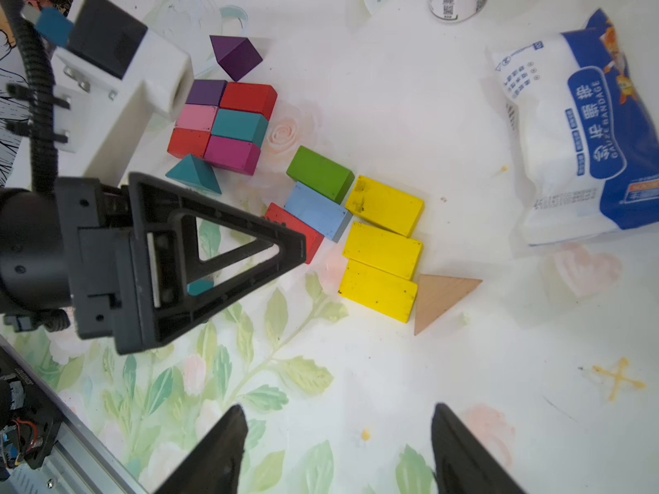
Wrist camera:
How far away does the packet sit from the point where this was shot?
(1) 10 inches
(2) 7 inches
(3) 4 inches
(2) 7 inches
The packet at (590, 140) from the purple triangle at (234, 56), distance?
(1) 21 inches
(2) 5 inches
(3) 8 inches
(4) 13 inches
(4) 13 inches
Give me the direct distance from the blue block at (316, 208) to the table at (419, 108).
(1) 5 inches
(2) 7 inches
(1) 5 inches
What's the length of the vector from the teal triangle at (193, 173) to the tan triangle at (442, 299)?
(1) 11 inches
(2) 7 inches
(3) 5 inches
(1) 11 inches
